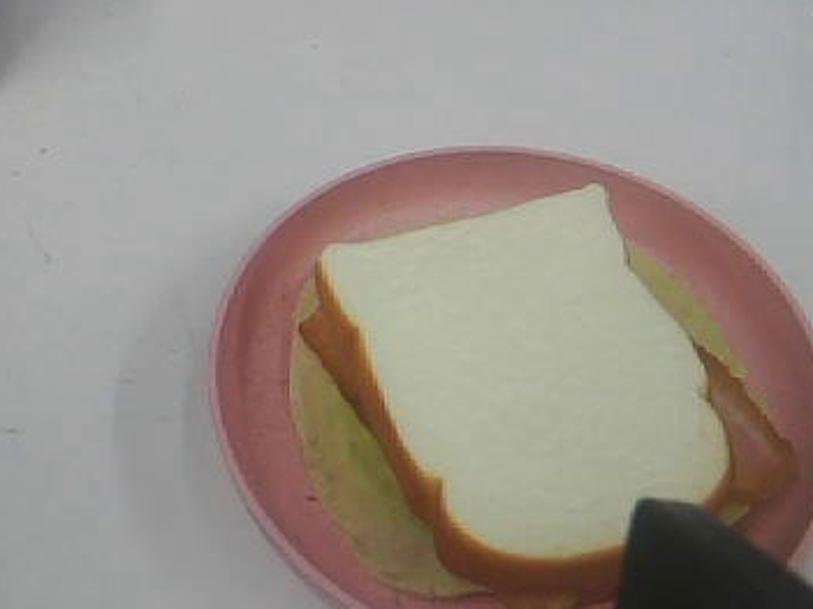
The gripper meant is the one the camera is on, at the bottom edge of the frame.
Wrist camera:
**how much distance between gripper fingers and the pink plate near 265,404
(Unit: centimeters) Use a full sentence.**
The distance separating the pink plate near 265,404 from the fingertips is 28.8 centimetres.

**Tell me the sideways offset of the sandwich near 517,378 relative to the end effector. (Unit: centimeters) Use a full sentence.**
Laterally, the sandwich near 517,378 lies away from the gripper tips by 7.8 centimetres to the right.

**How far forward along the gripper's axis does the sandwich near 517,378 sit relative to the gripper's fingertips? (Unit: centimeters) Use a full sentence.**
In the pointing direction, the distance still to close between the jaws and the sandwich near 517,378 is 22.7 centimetres.

